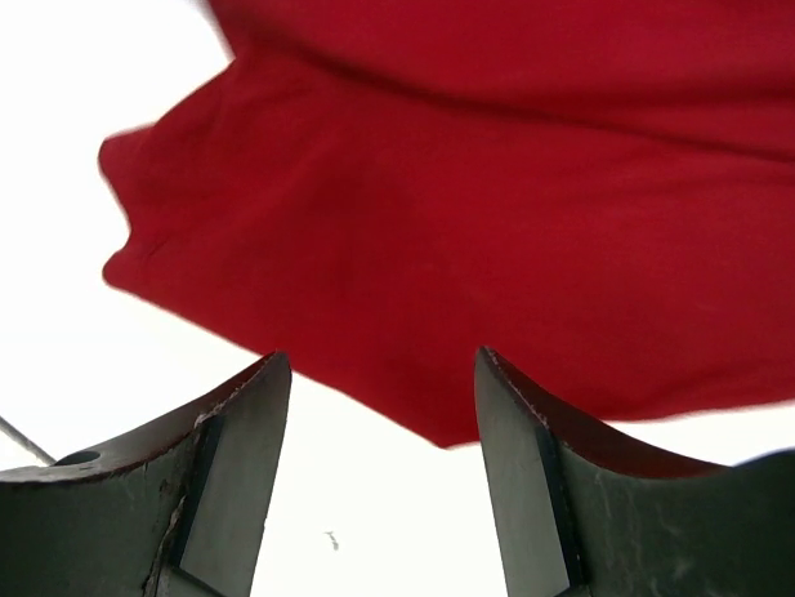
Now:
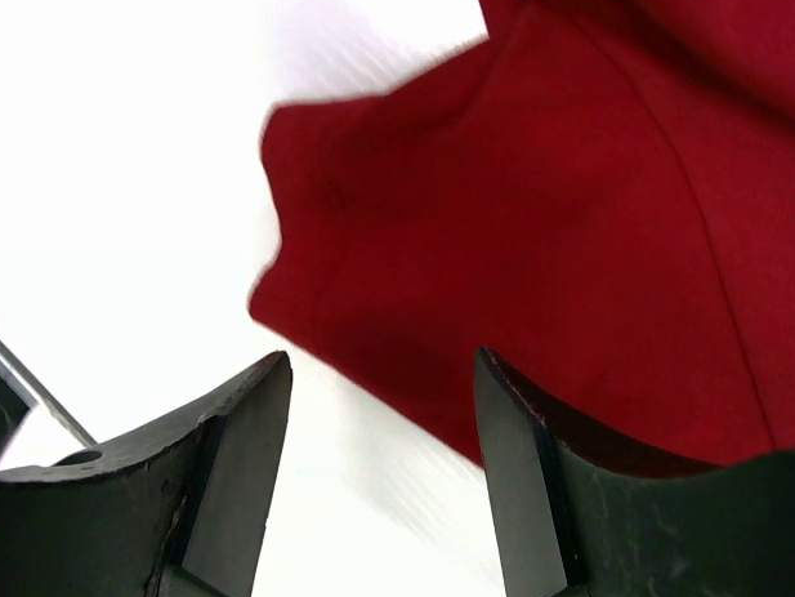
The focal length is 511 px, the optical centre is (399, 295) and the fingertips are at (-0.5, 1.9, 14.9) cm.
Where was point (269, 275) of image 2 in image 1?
[122, 252]
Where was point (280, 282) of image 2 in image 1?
[133, 257]
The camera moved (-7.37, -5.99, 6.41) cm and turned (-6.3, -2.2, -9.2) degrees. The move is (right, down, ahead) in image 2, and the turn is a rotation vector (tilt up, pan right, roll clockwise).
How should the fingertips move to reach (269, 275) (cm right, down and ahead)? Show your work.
Match in image 1: (122, 252)
Lens distortion: small
With the camera's turn undone = (122, 252) rotated by (6.3, 2.2, 9.2) degrees = (156, 154)
Disparity in y = 154 - 275 = -121 px
Pixels from centre = 154 - 295 = -141 px
Depth = (focal length × move down - pixels from centre × move ahead) / disparity = (511 × (-5.99) - (-141) × 6.41) / (-121) = (-3060.89 - (-903.81)) / (-121) = -2157.08 / (-121) = 17.8 cm
Right of the camera = (x - centre x) × depth / focal length = (269 - 399) × 17.8 / 511 = -4.5 cm
Down from the camera = (y - centre y) × depth / focal length = (275 - 295) × 17.8 / 511 = -0.7 cm
From the fingertips = (right, down, depth) - fingertips = (-4.5, -0.7, 17.8) - (-0.5, 1.9, 14.9) = (-4.0, -2.6, 2.9) cm
Between the fingers? no
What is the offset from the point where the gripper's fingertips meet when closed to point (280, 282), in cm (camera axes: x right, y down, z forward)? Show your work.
Match in image 1: (133, 257)
Lens distortion: small
With the camera's turn undone = (133, 257) rotated by (6.3, 2.2, 9.2) degrees = (167, 160)
Disparity in y = 160 - 282 = -122 px
Pixels from centre = 160 - 295 = -135 px
Depth = (focal length × move down - pixels from centre × move ahead) / disparity = (511 × (-5.99) - (-135) × 6.41) / (-122) = (-3060.89 - (-865.35)) / (-122) = -2195.54 / (-122) = 18.0 cm
Right of the camera = (x - centre x) × depth / focal length = (280 - 399) × 18.0 / 511 = -4.2 cm
Down from the camera = (y - centre y) × depth / focal length = (282 - 295) × 18.0 / 511 = -0.5 cm
From the fingertips = (right, down, depth) - fingertips = (-4.2, -0.5, 18.0) - (-0.5, 1.9, 14.9) = (-3.7, -2.4, 3.1) cm
Between the fingers? no
